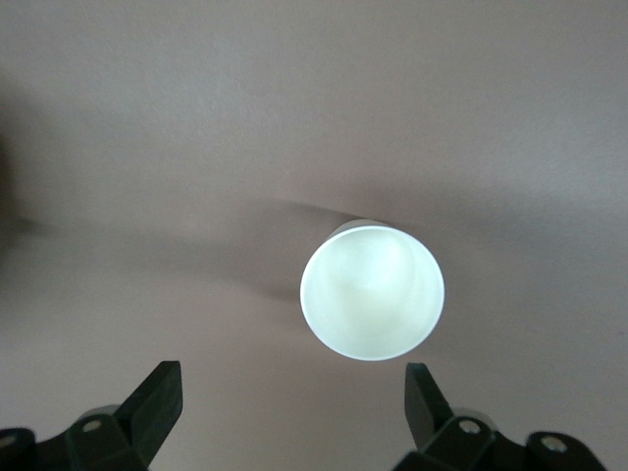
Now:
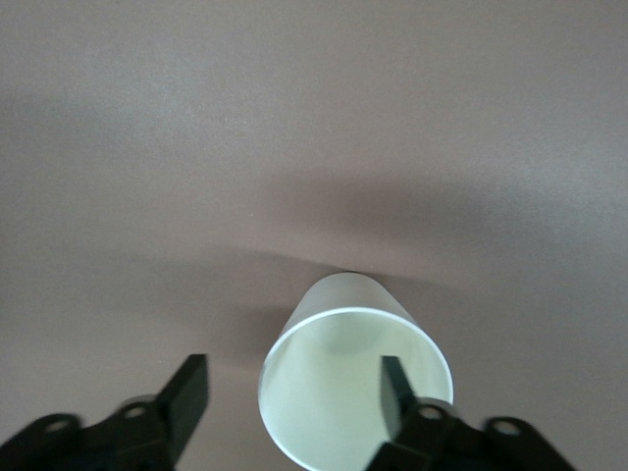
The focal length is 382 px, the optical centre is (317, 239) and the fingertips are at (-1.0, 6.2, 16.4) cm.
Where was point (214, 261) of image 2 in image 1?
[254, 213]
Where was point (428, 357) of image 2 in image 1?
[428, 276]
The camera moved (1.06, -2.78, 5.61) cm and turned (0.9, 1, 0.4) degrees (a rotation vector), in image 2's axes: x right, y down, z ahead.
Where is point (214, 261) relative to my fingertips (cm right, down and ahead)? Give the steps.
Same point in image 1: (254, 213)
Lens distortion: small
Without the rotation = (254, 213) rotated by (-0.9, -1, -0.4) degrees = (247, 219)
Shift in y = 219 - 261 = -42 px
Pixels from centre = 219 - 239 = -20 px
Depth = (focal length × move down - pixels from centre × move ahead) / shift = (382 × (-2.78) - (-20) × 5.61) / (-42) = (-1061.96 - (-112.2)) / (-42) = -949.76 / (-42) = 22.6 cm
Right of the camera = (x - centre x) × depth / focal length = (214 - 317) × 22.6 / 382 = -6.1 cm
Down from the camera = (y - centre y) × depth / focal length = (261 - 239) × 22.6 / 382 = 1.3 cm
From the fingertips = (right, down, depth) - fingertips = (-6.1, 1.3, 22.6) - (-1.0, 6.2, 16.4) = (-5.1, -4.9, 6.2) cm
Between the fingers? no
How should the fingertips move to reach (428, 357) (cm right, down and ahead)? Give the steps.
Same point in image 1: (428, 276)
Lens distortion: small
Without the rotation = (428, 276) rotated by (-0.9, -1, -0.4) degrees = (421, 281)
Shift in y = 281 - 357 = -76 px
Pixels from centre = 281 - 239 = 42 px
Depth = (focal length × move down - pixels from centre × move ahead) / shift = (382 × (-2.78) - 42 × 5.61) / (-76) = (-1061.96 - 235.62) / (-76) = -1297.58 / (-76) = 17.1 cm
Right of the camera = (x - centre x) × depth / focal length = (428 - 317) × 17.1 / 382 = 5.0 cm
Down from the camera = (y - centre y) × depth / focal length = (357 - 239) × 17.1 / 382 = 5.3 cm
From the fingertips = (right, down, depth) - fingertips = (5.0, 5.3, 17.1) - (-1.0, 6.2, 16.4) = (6.0, -0.9, 0.7) cm
Between the fingers? no
